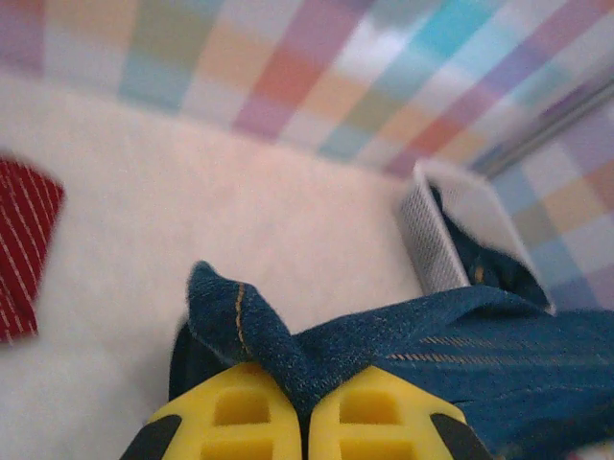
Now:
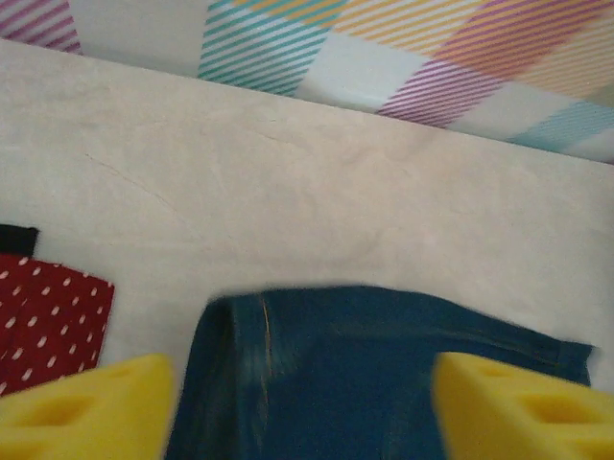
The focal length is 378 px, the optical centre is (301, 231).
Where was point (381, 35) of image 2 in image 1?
[222, 78]
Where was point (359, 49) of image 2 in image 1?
[211, 86]
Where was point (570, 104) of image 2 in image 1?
[336, 126]
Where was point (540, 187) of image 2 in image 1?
[336, 178]
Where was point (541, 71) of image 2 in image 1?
[311, 103]
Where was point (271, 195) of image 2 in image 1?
[164, 162]
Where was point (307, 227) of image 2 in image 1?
[188, 181]
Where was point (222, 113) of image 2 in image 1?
[133, 118]
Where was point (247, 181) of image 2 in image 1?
[150, 153]
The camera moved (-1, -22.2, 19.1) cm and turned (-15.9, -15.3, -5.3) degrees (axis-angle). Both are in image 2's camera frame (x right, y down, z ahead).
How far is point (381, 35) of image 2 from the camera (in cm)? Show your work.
In image 1: (222, 78)
Lens distortion: small
Without the rotation = (222, 78) rotated by (15.9, 15.3, 5.3) degrees = (342, -63)
Parallax in y = -63 − 35 = -98 px
Pixels from centre = -63 − 231 = -294 px
Depth = (focal length × move down − pixels from centre × move ahead) / parallax = (378 × (-22.2) − (-294) × 19.1) / (-98) = (-8391.6 − (-5615.4)) / (-98) = -2776.2 / (-98) = 28.3 cm
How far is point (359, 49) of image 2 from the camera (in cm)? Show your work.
In image 1: (211, 86)
Lens distortion: small
Without the rotation = (211, 86) rotated by (15.9, 15.3, 5.3) degrees = (329, -51)
Parallax in y = -51 − 49 = -100 px
Pixels from centre = -51 − 231 = -282 px
Depth = (focal length × move down − pixels from centre × move ahead) / parallax = (378 × (-22.2) − (-282) × 19.1) / (-100) = (-8391.6 − (-5386.2)) / (-100) = -3005.4 / (-100) = 30.1 cm
